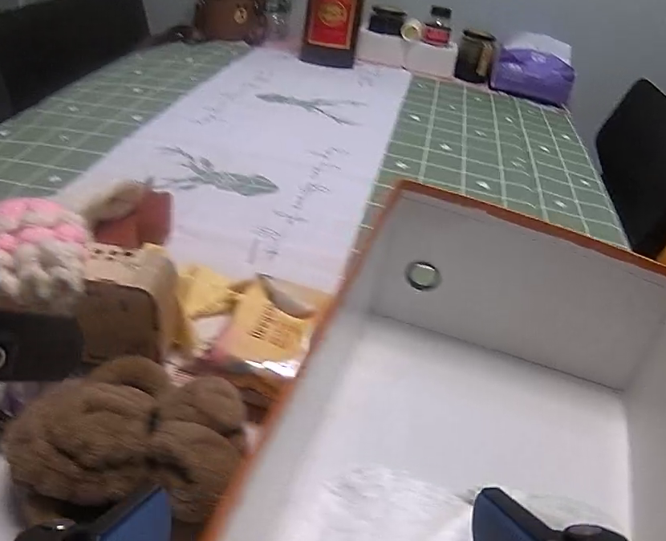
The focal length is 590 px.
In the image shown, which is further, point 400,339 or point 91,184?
point 91,184

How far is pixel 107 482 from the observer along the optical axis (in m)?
0.268

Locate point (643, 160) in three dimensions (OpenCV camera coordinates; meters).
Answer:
(0.449, -0.173, 0.786)

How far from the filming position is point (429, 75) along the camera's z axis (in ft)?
3.561

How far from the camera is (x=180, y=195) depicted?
0.580m

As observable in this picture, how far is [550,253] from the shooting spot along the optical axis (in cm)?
39.0

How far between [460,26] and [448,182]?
0.577 meters

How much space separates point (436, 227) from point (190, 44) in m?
0.838

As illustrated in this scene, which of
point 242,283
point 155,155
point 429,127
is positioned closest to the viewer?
point 242,283

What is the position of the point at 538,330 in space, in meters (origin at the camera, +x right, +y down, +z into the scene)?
(0.150, 0.041, 0.423)

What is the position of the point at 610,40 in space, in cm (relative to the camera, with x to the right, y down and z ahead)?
(54.6, -47.4, 105.1)

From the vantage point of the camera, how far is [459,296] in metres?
0.430

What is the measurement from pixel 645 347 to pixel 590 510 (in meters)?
0.148

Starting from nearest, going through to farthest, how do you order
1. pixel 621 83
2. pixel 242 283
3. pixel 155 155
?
pixel 242 283
pixel 155 155
pixel 621 83

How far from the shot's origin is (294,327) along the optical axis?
381mm

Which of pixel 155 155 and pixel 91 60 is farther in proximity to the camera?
pixel 91 60

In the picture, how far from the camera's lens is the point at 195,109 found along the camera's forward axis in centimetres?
78.1

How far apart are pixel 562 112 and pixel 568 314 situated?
0.777 metres

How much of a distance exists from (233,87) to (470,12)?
52.4 cm

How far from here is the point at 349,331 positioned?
1.177 ft

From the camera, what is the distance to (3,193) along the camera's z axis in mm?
551

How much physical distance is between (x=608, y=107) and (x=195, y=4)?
87.7 centimetres
